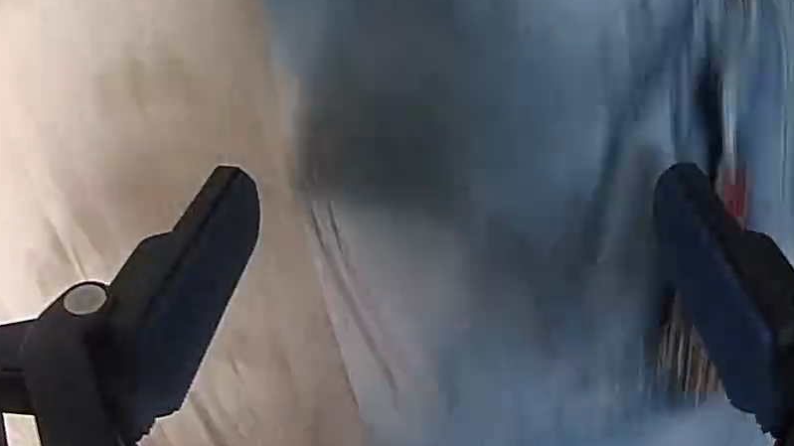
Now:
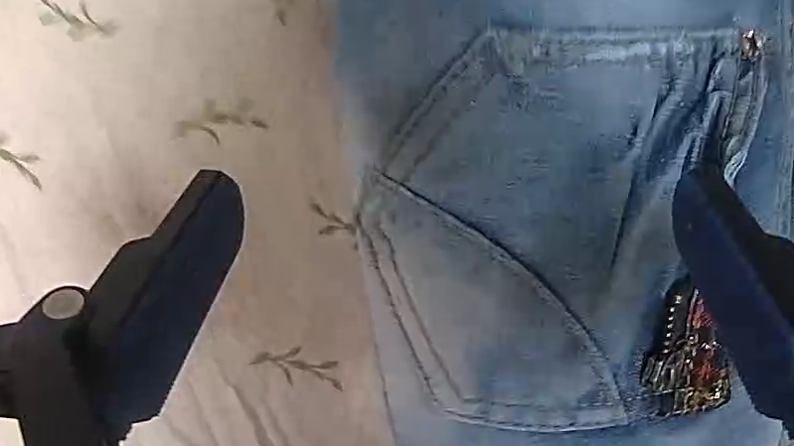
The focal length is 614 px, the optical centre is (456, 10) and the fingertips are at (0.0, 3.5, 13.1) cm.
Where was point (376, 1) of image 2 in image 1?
out of view
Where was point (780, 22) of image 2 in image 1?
out of view
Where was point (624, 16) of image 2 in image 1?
out of view
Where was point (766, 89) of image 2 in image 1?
[760, 32]
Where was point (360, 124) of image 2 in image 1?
[298, 83]
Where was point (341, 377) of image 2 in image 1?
[289, 358]
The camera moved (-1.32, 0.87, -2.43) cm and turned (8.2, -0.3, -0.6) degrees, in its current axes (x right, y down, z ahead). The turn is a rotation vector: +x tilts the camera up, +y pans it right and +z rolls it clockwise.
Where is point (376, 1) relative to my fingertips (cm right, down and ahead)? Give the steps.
In image 1: out of view, so can't triangulate
Estimated depth ~ 17.7 cm
Right of the camera = (x - centre x) * depth / focal length = (376 - 456) * 17.7 / 614 = -2.3 cm
Down from the camera = (y - centre y) * depth / focal length = (1 - 10) * 17.7 / 614 = -0.3 cm
From the fingertips = (right, down, depth) - fingertips = (-2.3, -0.3, 17.7) - (0.0, 3.5, 13.1) = (-2.3, -3.8, 4.6) cm
Between the fingers? no
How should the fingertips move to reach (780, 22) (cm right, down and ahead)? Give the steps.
In image 1: out of view, so can't triangulate
Estimated depth ~ 19.9 cm
Right of the camera ~ 11.7 cm
Down from the camera ~ 0.4 cm
From the fingertips = (right, down, depth) - fingertips = (11.7, 0.4, 19.9) - (0.0, 3.5, 13.1) = (11.7, -3.1, 6.8) cm
Between the fingers? no
